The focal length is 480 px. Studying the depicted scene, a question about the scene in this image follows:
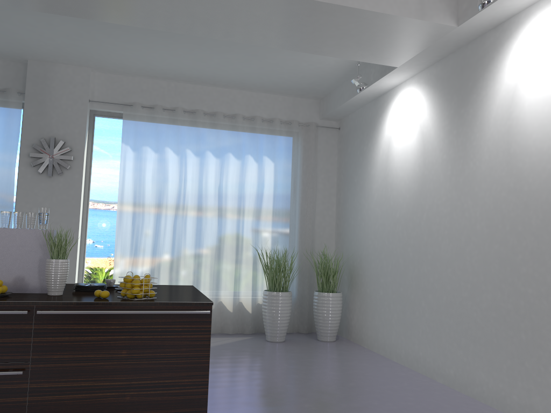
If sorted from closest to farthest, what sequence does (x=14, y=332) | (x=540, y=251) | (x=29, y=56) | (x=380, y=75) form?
(x=14, y=332), (x=540, y=251), (x=380, y=75), (x=29, y=56)

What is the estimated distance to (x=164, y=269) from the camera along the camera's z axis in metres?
6.45

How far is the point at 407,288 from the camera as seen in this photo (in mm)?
5227

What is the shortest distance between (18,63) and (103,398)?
4.98m

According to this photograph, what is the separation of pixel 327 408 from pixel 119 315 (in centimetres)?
178

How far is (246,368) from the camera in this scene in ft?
15.8

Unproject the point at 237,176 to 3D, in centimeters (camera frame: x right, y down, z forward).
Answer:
(-55, -43, 678)

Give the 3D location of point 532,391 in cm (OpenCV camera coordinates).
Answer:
(189, 136, 352)

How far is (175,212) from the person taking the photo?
21.3 ft

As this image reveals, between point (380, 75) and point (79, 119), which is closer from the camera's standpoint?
point (380, 75)

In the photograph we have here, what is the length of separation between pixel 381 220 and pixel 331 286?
116 cm

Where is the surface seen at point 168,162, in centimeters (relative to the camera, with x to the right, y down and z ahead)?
(-148, -61, 660)

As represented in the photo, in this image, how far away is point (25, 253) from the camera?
3.34 m

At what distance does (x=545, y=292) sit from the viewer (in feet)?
11.3

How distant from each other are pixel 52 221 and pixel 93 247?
2.10 ft

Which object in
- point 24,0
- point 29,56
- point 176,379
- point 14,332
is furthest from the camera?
point 29,56

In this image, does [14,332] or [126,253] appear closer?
[14,332]

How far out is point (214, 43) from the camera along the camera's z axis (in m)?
5.40

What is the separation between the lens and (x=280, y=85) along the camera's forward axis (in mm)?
6697

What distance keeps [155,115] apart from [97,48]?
1.19 meters

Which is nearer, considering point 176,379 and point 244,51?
point 176,379

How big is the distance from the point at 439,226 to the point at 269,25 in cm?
251

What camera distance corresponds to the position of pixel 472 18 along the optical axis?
3.98m
